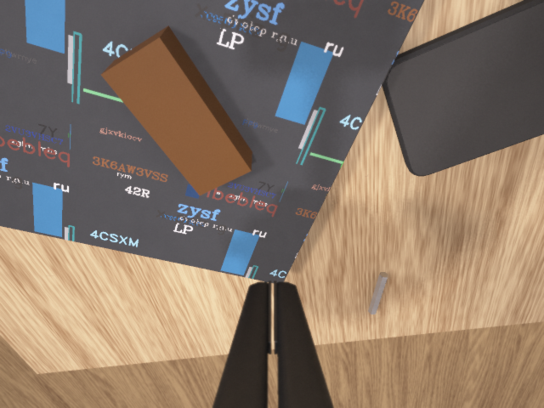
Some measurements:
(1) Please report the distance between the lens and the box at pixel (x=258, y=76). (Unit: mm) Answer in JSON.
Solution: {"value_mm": 189}
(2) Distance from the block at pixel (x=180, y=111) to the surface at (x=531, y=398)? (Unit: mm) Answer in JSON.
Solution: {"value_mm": 2241}
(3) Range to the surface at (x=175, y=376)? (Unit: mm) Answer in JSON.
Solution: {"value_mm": 1670}
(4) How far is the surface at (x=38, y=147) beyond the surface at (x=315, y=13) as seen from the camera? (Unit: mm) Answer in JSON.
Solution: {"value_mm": 37}
